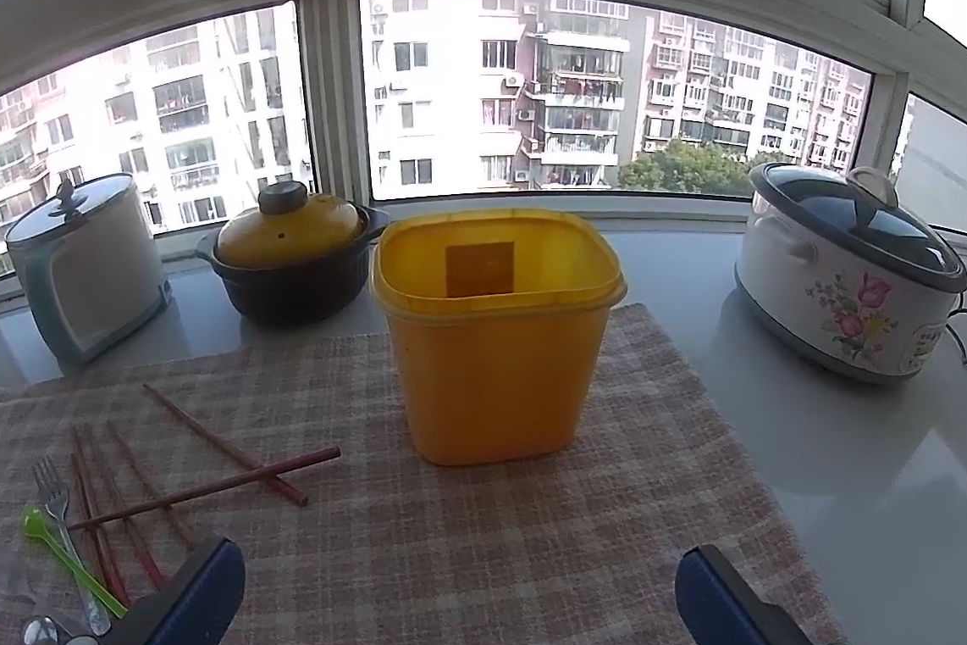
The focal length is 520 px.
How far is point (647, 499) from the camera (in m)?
0.333
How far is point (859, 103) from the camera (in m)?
0.595
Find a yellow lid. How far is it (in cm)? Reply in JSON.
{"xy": [290, 233], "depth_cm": 43.8}
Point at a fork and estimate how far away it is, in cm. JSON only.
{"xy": [58, 509], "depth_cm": 31.6}
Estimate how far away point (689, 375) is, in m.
0.418
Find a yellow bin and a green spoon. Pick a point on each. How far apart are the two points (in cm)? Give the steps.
Yellow bin: pixel (494, 344), depth ~ 27.6 cm
Green spoon: pixel (71, 556), depth ~ 28.6 cm
Gap in the image plane ~ 33.0 cm
Depth gap = 28.6 - 27.6 = 1.0 cm
Straight-line distance = sqrt(gap in the image plane**2 + depth gap**2) = sqrt(33.0**2 + 1.0**2) = 33.0 cm
